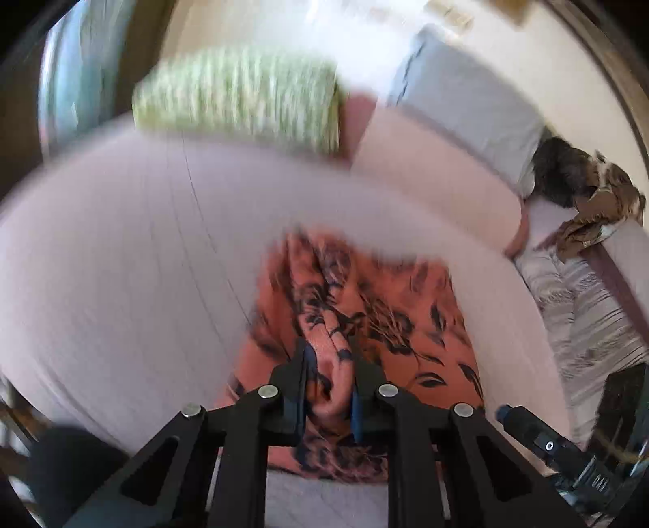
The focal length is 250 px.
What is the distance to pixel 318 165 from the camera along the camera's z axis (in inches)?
22.32

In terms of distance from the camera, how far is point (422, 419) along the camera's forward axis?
61 millimetres

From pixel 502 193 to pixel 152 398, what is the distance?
3.360 ft

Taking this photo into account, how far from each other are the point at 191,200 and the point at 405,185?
57.6 cm

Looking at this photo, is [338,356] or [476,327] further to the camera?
[476,327]

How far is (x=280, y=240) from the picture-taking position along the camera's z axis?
33.7 centimetres

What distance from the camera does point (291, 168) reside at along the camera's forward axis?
497 mm

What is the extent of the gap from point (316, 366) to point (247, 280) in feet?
0.646

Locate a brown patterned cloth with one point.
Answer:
(596, 203)

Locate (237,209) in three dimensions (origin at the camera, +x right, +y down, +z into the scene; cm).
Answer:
(-12.7, -10.2, 34.5)

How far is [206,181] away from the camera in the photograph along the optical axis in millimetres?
365

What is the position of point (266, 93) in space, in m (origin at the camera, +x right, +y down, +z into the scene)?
(-0.132, -0.426, 0.447)

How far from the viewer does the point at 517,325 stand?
45.7cm

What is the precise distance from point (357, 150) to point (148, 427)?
0.728 m

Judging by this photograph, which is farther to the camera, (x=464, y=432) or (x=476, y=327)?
(x=476, y=327)

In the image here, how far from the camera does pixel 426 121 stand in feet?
2.124

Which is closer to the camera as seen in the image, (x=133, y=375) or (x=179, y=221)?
(x=133, y=375)

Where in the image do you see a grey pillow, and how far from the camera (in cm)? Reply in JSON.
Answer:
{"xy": [467, 98], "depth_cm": 57.2}

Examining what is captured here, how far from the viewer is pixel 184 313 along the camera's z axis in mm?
216
